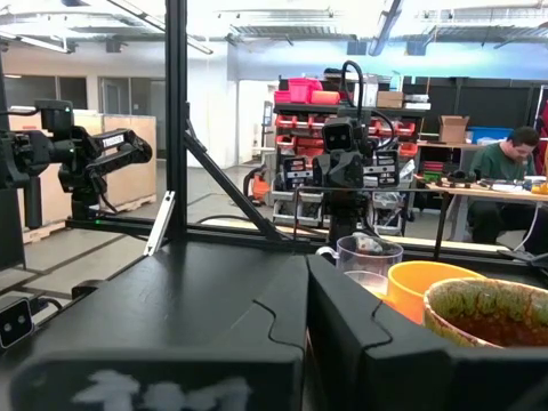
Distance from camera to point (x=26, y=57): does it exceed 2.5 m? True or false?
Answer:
true
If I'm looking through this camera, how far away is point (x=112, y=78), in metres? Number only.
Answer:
4.65
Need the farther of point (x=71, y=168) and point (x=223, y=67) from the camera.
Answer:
point (x=223, y=67)
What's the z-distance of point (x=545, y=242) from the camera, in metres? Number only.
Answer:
2.41
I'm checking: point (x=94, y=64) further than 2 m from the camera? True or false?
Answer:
true
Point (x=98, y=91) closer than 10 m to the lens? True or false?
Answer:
true
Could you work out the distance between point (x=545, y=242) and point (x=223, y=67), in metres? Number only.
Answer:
3.84
